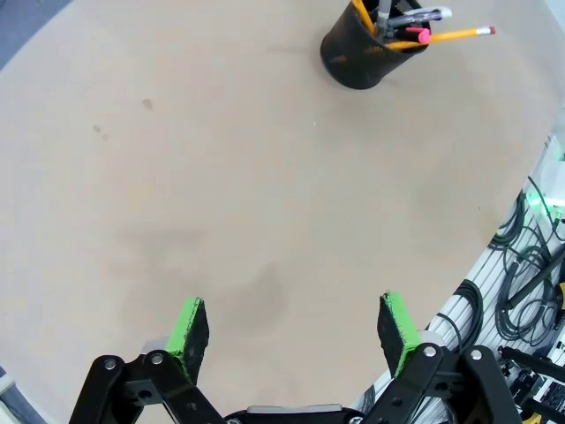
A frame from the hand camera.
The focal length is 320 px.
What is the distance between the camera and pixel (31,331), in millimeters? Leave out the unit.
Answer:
262
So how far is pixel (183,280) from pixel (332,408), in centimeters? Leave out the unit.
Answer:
24.5
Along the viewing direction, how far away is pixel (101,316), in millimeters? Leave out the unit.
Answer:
281
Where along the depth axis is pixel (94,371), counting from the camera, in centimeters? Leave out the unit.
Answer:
8.3
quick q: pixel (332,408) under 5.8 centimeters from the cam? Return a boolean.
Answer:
False
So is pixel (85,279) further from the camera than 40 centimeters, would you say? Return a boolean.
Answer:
False
